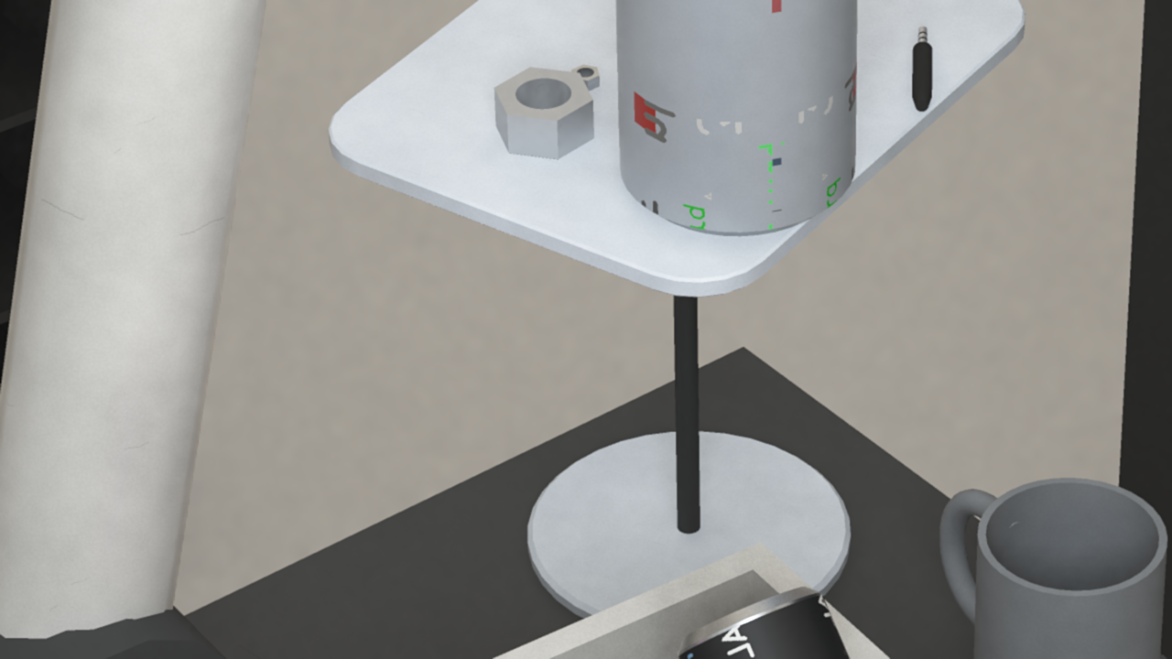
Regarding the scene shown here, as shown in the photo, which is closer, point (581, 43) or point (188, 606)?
point (581, 43)

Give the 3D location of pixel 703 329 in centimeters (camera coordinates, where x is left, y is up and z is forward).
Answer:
(-8.5, 0.0, 340.3)

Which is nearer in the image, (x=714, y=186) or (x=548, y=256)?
(x=714, y=186)

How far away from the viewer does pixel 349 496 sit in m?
3.257

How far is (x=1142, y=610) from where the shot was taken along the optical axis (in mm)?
1725

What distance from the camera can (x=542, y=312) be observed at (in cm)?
342.4

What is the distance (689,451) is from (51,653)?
1.062 ft

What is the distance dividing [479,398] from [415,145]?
1.633 metres

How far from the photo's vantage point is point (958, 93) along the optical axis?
1.740 m

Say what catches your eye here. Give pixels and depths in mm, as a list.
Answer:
- mug (1058,570): 1787 mm

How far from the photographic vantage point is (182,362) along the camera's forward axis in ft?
5.229

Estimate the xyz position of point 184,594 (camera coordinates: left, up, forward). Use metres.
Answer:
(0.269, -0.178, 3.175)

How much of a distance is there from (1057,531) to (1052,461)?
150.0 cm

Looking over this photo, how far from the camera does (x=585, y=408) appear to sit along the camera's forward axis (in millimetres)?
3331

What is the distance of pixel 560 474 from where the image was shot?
6.264ft

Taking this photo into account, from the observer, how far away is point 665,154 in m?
1.646

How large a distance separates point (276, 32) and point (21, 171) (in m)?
0.711

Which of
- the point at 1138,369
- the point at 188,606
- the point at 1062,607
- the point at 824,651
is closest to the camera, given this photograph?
the point at 824,651
